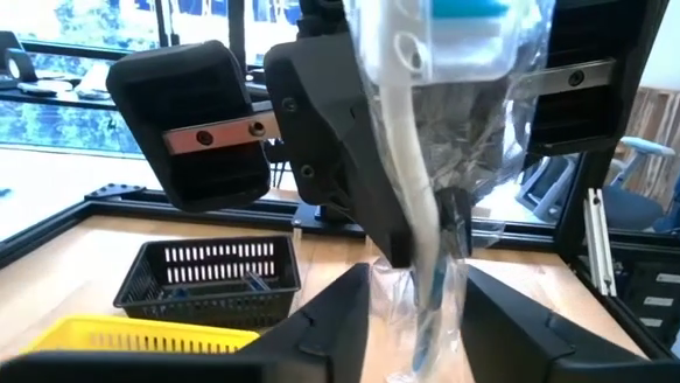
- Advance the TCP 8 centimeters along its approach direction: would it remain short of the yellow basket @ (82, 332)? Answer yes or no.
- yes
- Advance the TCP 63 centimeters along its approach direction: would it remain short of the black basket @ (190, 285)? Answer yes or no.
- no
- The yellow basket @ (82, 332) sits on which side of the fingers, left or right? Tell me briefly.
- Left for the yellow basket @ (82, 332).
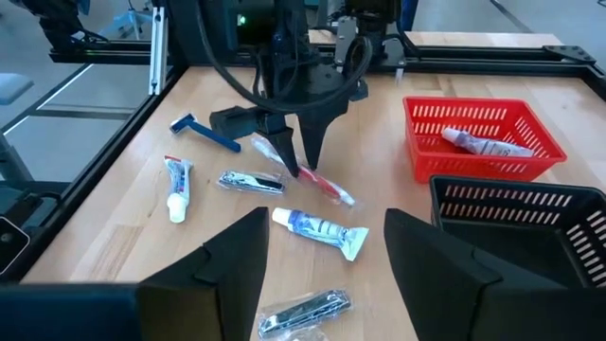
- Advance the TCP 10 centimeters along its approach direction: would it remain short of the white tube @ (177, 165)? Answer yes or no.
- yes
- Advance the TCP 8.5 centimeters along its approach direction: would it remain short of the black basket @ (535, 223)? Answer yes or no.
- yes
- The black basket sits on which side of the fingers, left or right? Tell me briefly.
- Right for the black basket.
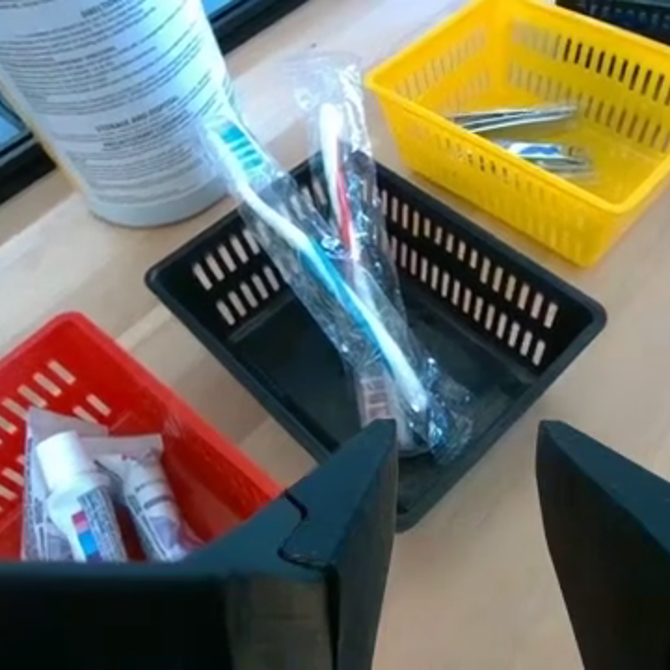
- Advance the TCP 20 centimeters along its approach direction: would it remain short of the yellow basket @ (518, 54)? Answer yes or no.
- yes
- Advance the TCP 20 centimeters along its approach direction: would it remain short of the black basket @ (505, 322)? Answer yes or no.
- no
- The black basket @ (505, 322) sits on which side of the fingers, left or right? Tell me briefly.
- Right for the black basket @ (505, 322).
